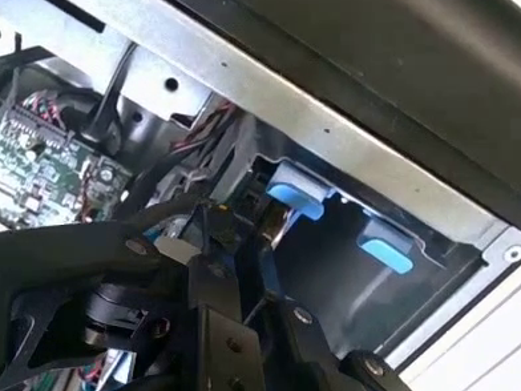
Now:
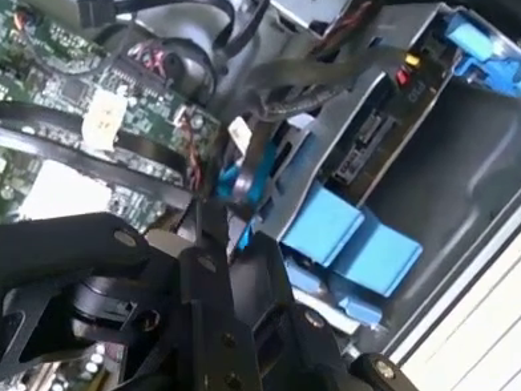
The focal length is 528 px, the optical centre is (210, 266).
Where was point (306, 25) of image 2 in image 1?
[166, 118]
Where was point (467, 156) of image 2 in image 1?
[360, 267]
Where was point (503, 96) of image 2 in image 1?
hidden
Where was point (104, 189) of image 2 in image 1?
hidden
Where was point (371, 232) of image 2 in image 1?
hidden
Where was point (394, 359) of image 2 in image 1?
out of view
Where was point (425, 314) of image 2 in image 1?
out of view
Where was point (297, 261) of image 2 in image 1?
out of view
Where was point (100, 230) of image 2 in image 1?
on the gripper
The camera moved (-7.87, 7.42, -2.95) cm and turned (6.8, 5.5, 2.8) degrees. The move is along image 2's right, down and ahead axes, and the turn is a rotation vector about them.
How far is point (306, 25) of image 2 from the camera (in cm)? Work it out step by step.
Same point in image 1: (166, 118)
Lens distortion: small
With the camera's turn undone = (166, 118) rotated by (-6.8, -5.5, -2.8) degrees = (111, 186)
Shift in x = 111 − 306 = -195 px
Pixels from centre = 111 − 210 = -99 px
Depth = (focal length × move right − pixels from centre × move ahead) ÷ shift = (528 × (-7.87) − (-99) × (-2.95)) ÷ (-195) = (-4155.36 − 292.05) ÷ (-195) = -4447.41 ÷ (-195) = 22.8 cm
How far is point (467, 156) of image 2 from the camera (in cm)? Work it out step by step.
Same point in image 1: (360, 267)
Lens distortion: small
With the camera's turn undone = (360, 267) rotated by (-6.8, -5.5, -2.8) degrees = (309, 323)
Shift in y = 323 − 156 = 167 px
Pixels from centre = 323 − 266 = 57 px
Depth = (focal length × move down − pixels from centre × move ahead) ÷ shift = (528 × 7.42 − 57 × (-2.95)) ÷ 167 = (3917.76 − (-168.15)) ÷ 167 = 4085.91 ÷ 167 = 24.5 cm
